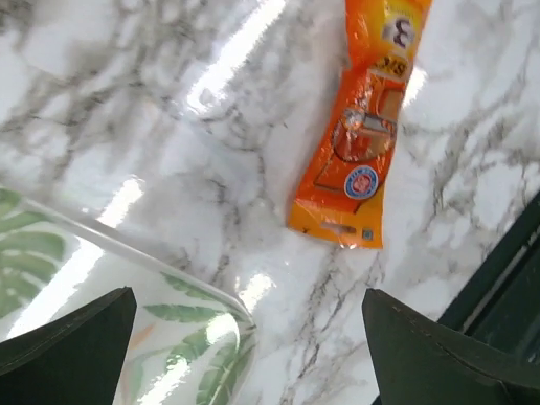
If the leaf-printed tray near <13, 266> were pushed to the left in the image, would it end up nearer the photo's centre?
no
To bring the narrow orange pack near <338, 204> and the gripper together by moving only the narrow orange pack near <338, 204>, which way should it go in the camera view: right or left?
left
Imagine wiping the image blank with a sideways stroke beginning at the left border. Does the leaf-printed tray near <13, 266> vanish ahead of the centre point?
yes
